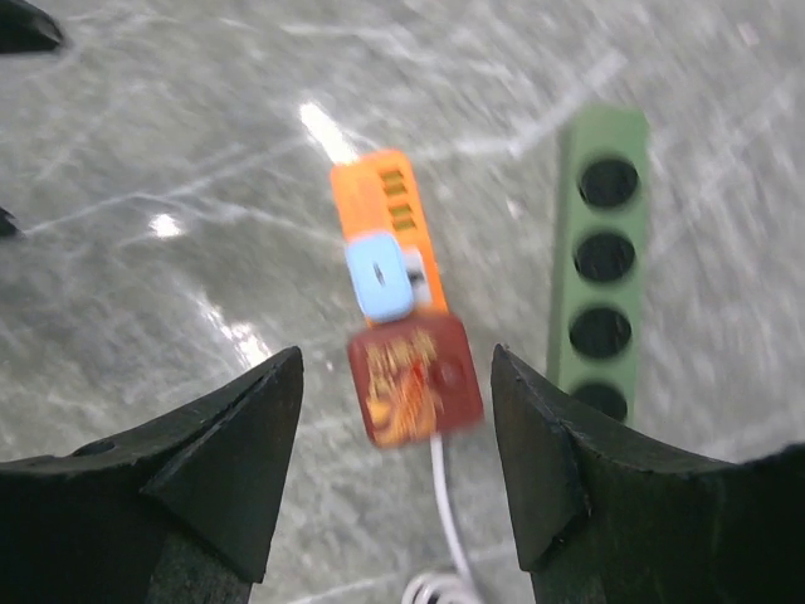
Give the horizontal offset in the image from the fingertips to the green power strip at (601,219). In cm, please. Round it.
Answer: Compared with the fingertips, the green power strip at (601,219) sits off to the side by 12 cm right.
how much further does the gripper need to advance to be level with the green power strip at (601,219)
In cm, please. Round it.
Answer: The gripper's remaining advance to be level with the green power strip at (601,219) is 15 cm.
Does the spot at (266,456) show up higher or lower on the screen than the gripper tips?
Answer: The spot at (266,456) is lower in the frame.
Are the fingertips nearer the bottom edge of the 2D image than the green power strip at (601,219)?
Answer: Yes.
